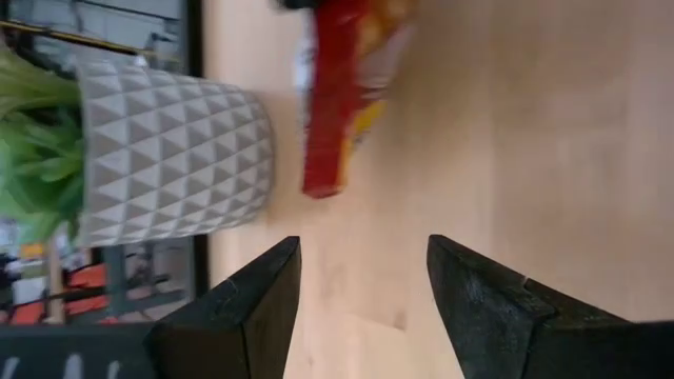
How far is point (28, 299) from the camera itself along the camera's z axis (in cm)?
188.2

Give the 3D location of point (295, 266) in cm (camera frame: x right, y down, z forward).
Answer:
(-1.2, 2.0, 9.0)

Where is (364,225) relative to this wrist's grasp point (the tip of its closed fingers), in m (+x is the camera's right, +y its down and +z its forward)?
(0.005, 0.001, 0.100)

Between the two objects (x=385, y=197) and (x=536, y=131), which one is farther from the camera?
(x=385, y=197)

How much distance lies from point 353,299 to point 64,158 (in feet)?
0.627

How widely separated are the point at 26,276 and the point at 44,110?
2450 millimetres

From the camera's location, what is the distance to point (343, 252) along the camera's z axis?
223 millimetres

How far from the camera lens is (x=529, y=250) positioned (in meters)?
0.144

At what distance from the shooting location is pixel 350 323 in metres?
0.221

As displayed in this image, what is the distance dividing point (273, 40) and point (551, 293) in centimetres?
26.7

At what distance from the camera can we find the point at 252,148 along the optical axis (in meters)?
0.258

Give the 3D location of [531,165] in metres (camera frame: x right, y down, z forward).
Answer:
(0.080, -0.011, 0.142)

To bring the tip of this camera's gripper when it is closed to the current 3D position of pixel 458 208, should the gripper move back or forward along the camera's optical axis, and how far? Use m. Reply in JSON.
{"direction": "forward", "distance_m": 0.056}

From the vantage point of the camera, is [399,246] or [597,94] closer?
[597,94]

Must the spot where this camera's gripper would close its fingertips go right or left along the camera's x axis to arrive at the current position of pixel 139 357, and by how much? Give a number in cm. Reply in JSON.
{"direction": "left", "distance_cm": 3.1}

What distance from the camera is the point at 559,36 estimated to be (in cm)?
13.3

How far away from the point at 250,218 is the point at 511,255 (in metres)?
0.208

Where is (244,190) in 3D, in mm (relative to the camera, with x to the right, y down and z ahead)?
(-72, -2, 260)

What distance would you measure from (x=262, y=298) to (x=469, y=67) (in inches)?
5.67

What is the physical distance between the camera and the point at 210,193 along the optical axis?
0.241 m

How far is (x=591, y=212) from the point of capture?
0.420 feet

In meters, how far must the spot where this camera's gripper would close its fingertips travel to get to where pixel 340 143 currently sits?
0.046

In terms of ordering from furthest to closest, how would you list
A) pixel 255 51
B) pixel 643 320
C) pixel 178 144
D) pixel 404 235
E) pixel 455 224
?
pixel 255 51 → pixel 178 144 → pixel 404 235 → pixel 455 224 → pixel 643 320

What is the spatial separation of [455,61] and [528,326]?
137 millimetres

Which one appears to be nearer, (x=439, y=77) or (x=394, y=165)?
(x=439, y=77)

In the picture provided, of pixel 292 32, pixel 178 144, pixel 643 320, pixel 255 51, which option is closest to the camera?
pixel 643 320

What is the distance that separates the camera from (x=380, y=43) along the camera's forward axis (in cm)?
10.7
